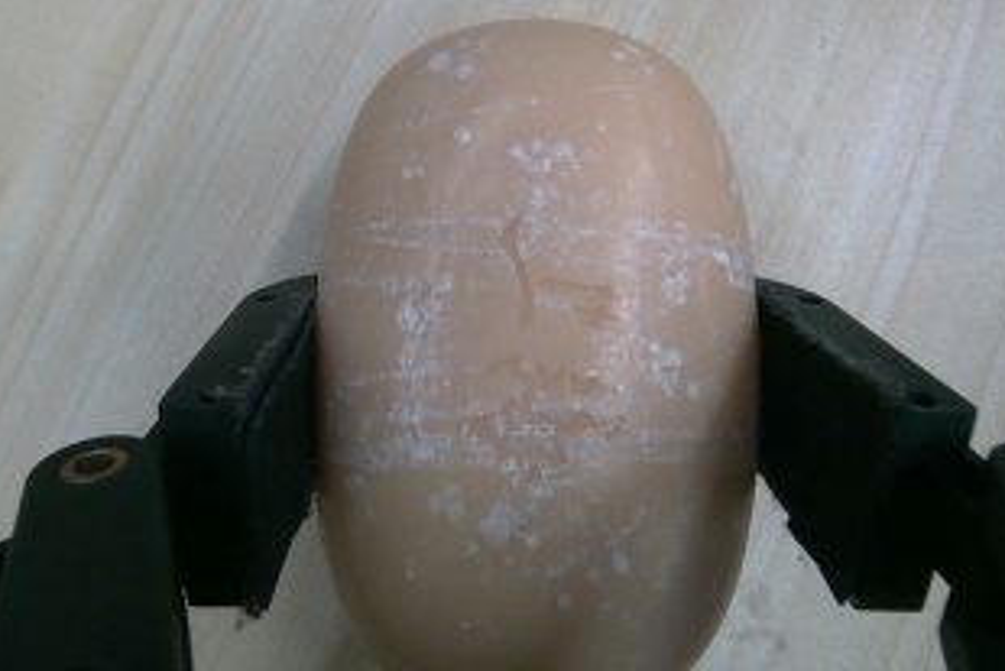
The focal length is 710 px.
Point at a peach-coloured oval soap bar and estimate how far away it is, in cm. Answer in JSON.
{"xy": [539, 325], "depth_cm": 7.4}
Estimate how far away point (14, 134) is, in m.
0.132
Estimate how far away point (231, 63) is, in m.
0.133
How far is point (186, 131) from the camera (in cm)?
13.1
